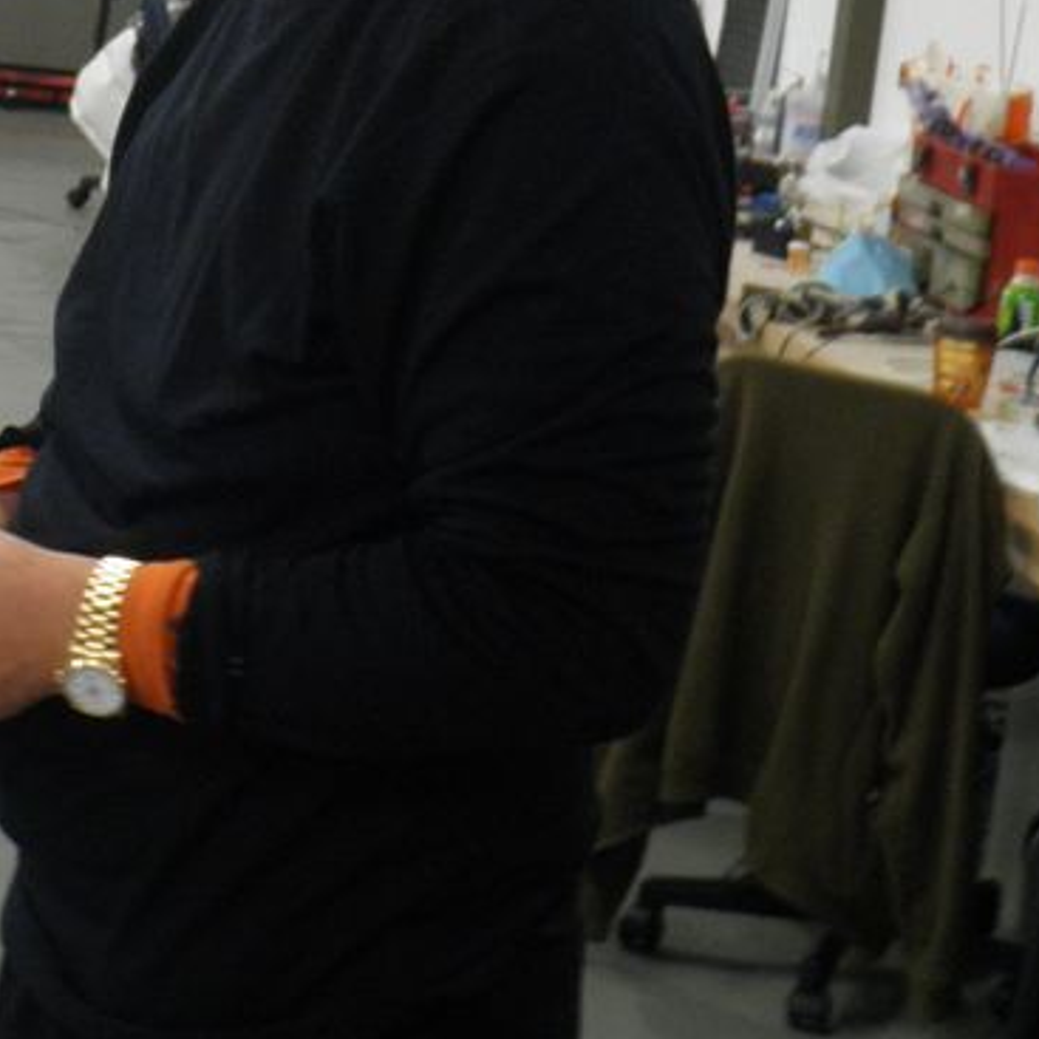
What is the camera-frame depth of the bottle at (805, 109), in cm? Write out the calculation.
Edges: (803, 74), (800, 164)
Actual span across the view ≈ 17.6 cm
Span in the image = sqrt((803 - 800)^2 + (164 - 74)^2) = 90 px
Focal length ≈ 4100 px
Depth = focal length * actual span / span in the image = 4100 * 17.6 / 90 = 801.8 cm
